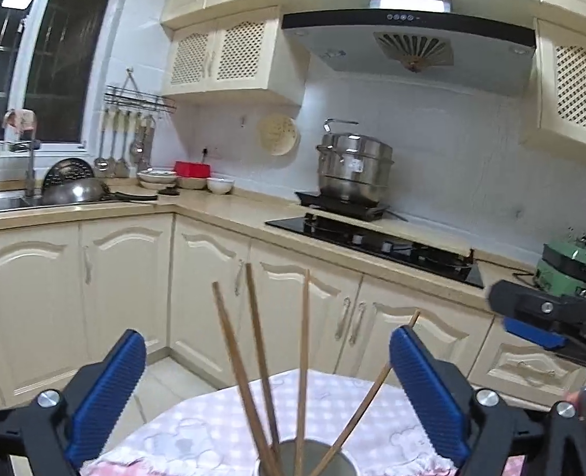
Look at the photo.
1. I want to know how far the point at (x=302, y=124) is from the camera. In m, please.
Approx. 1.552 meters
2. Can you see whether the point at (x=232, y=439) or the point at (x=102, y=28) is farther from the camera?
The point at (x=102, y=28)
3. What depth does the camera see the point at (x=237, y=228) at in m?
Approx. 1.098 meters
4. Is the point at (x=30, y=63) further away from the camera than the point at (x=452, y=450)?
Yep
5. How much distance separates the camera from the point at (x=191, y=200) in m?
Approx. 1.388 meters
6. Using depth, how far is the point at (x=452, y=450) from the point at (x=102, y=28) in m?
Approx. 1.937 meters
